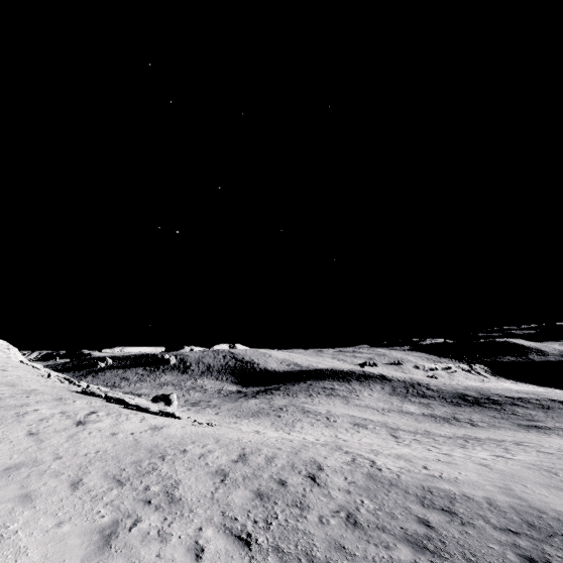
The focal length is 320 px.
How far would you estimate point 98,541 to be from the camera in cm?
639

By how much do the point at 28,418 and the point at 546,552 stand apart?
17.3 meters

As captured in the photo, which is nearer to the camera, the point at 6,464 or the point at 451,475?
the point at 6,464

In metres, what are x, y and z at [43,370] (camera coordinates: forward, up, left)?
(38.51, -11.31, 29.27)

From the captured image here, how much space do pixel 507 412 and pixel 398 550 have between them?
173 ft

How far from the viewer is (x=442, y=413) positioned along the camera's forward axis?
161 feet

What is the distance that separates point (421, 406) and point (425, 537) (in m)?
53.0

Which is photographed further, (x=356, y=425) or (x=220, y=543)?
(x=356, y=425)

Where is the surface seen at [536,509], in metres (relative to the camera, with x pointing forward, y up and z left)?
(9.11, -6.55, -7.24)

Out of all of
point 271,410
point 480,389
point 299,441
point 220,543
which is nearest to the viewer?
point 220,543

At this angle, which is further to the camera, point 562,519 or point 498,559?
point 562,519

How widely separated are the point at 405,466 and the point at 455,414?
42.9 meters

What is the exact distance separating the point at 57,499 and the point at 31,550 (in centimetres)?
186

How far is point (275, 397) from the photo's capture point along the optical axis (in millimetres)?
58326

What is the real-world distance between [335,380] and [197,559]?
7304cm

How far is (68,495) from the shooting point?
7.76 meters

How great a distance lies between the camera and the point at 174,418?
19232 mm

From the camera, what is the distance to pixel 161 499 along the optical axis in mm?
8228

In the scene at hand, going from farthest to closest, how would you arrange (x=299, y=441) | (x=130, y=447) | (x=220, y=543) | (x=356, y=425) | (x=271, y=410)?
1. (x=271, y=410)
2. (x=356, y=425)
3. (x=299, y=441)
4. (x=130, y=447)
5. (x=220, y=543)

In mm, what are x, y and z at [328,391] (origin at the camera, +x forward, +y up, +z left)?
(62548, -22172, -9104)

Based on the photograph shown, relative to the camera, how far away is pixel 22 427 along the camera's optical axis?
11.6 metres

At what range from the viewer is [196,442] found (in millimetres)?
13157

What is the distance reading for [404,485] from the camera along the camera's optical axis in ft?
33.9
